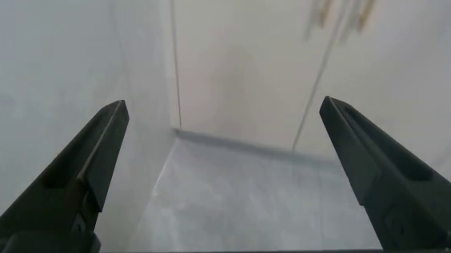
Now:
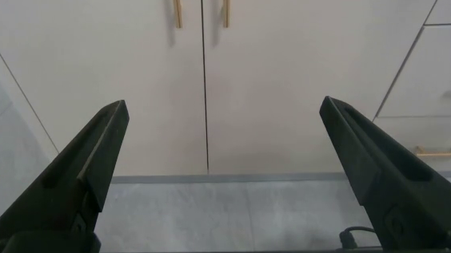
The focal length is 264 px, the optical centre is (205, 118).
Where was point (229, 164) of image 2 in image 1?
[316, 143]
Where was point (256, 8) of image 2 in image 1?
[387, 20]
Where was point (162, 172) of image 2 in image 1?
[256, 140]
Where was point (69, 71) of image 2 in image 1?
[221, 46]
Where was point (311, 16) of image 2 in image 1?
[433, 32]
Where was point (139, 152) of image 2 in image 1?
[246, 119]
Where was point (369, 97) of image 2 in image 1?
out of view
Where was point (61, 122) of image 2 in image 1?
[196, 84]
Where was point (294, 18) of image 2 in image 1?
[417, 32]
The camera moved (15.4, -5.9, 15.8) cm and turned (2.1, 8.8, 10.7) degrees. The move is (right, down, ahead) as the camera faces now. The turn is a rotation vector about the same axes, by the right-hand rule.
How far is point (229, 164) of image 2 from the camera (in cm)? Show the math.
Same point in image 1: (316, 143)
Lens distortion: small
With the camera's turn undone = (316, 143) rotated by (-2.1, -8.8, -10.7) degrees = (275, 135)
Parallax in x = 275 - 229 = 46 px
Pixels from centre = 275 - 205 = 70 px
Depth = (focal length * move right - pixels from centre * move ahead) / parallax = (264 * 15.4 - 70 * 15.8) / 46 = (4065.6 - 1106) / 46 = 2959.6 / 46 = 64.3 cm
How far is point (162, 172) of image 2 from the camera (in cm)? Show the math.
Same point in image 1: (256, 140)
Lens distortion: small
With the camera's turn undone = (256, 140) rotated by (-2.1, -8.8, -10.7) degrees = (219, 143)
Parallax in x = 219 - 162 = 57 px
Pixels from centre = 219 - 205 = 14 px
Depth = (focal length * move right - pixels from centre * move ahead) / parallax = (264 * 15.4 - 14 * 15.8) / 57 = (4065.6 - 221.2) / 57 = 3844.4 / 57 = 67.4 cm
